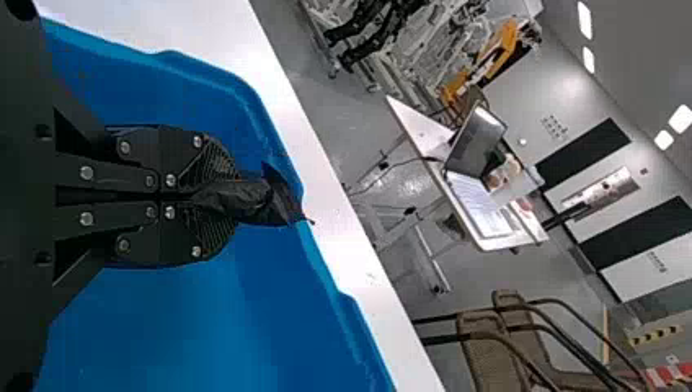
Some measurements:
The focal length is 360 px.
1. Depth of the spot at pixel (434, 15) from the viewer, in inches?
191.0
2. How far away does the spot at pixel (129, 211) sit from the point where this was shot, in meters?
0.128
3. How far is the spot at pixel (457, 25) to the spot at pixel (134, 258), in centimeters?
434.9
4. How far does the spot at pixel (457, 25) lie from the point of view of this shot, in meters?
3.855
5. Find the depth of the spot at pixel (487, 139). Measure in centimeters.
124.7
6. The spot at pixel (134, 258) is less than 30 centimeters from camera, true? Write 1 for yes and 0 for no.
1
